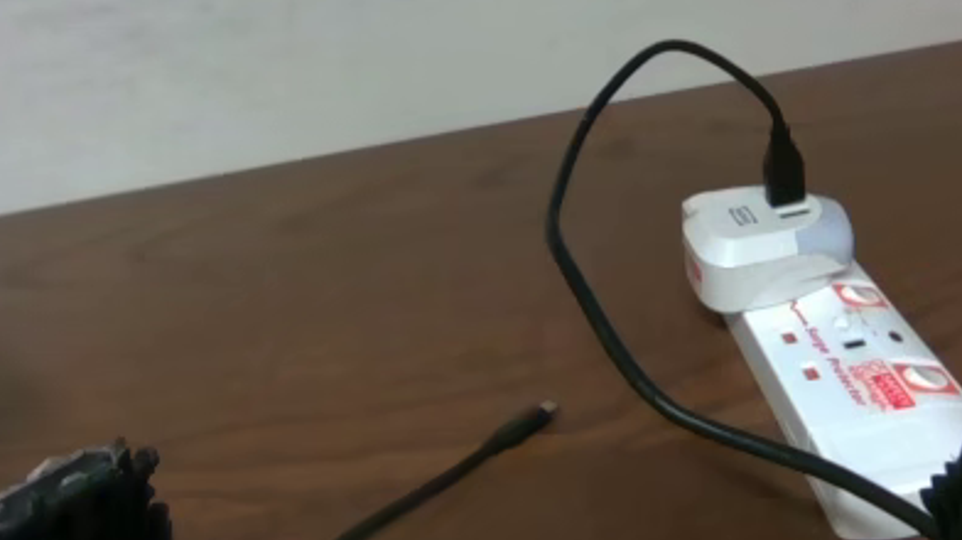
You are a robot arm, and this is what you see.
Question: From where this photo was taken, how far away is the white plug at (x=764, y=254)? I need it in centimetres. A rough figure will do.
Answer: 33 cm

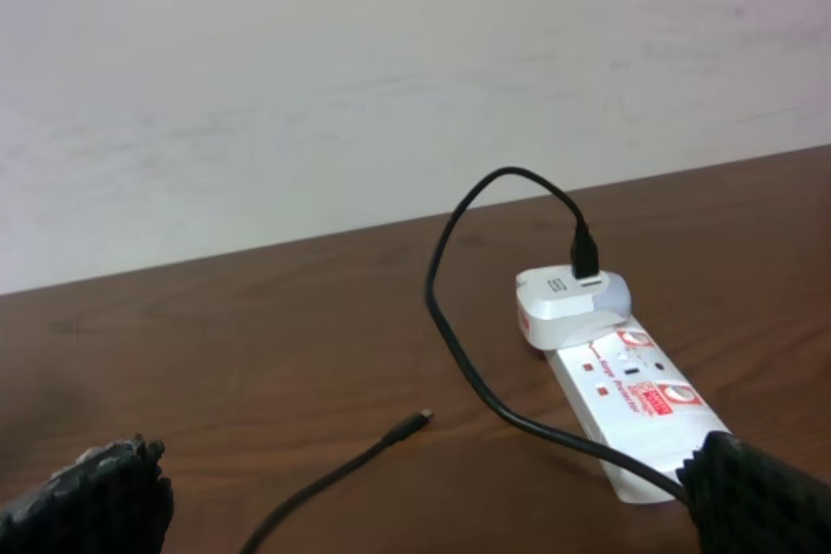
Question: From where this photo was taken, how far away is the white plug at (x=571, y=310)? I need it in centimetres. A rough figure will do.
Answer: 33 cm

